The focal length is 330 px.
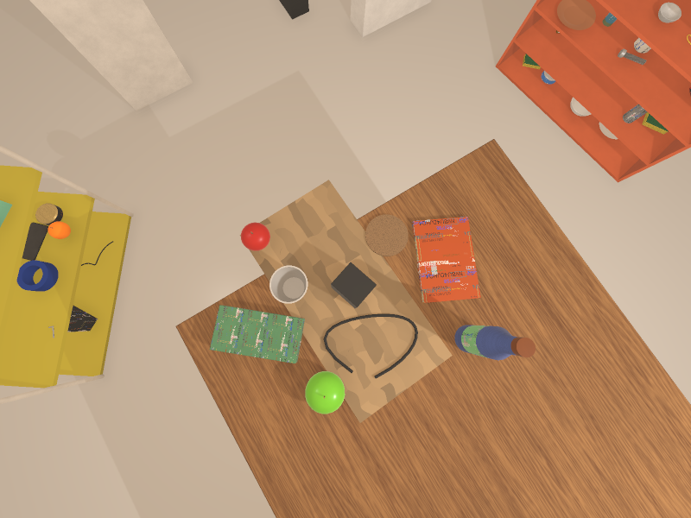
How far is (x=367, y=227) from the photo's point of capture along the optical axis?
77.6 cm

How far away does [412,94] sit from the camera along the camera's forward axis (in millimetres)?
1800

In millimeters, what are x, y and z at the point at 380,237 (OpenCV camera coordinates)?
(81, -49, 772)

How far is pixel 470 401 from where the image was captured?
2.362 feet

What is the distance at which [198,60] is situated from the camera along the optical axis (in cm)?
180.3

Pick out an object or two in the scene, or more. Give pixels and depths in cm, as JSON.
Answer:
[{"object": "coaster", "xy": [386, 235], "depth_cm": 77.4}, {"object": "bottle", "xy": [492, 342], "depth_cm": 58.2}, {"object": "box", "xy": [352, 285], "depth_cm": 67.1}]

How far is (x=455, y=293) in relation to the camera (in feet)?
2.45

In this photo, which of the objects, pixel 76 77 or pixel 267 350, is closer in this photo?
pixel 267 350

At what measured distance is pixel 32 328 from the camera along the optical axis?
4.197ft

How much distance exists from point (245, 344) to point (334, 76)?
1.62 meters

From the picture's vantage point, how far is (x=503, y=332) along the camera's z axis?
58.2 cm

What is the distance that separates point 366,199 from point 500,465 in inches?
49.18

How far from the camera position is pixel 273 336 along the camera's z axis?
2.277 feet

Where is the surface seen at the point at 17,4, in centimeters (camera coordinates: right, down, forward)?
(-179.7, -139.4, 183.4)

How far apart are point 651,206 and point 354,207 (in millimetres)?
1531

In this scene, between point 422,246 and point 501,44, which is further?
point 501,44

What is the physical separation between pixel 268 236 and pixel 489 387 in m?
0.58
